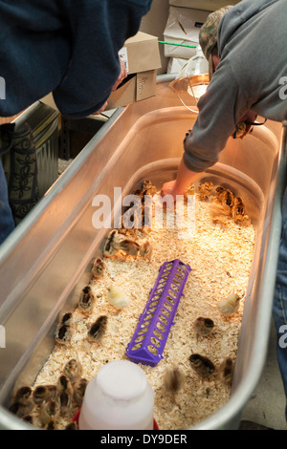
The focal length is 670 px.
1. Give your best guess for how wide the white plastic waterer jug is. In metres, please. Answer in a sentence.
I'd estimate 0.17 meters.
